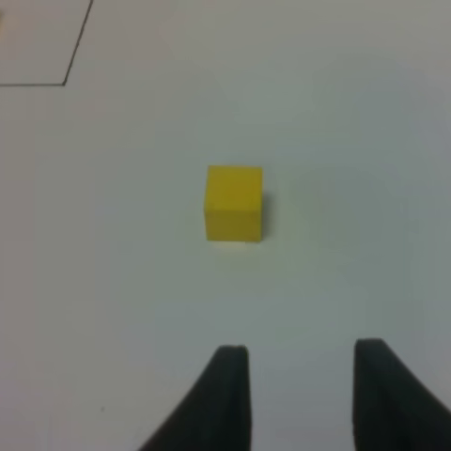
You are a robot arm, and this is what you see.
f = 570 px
<question>How far is the yellow block seen at x=232, y=202 from my fingertips? (in centimetres) Answer in JSON.</question>
<answer>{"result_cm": 27.9}</answer>
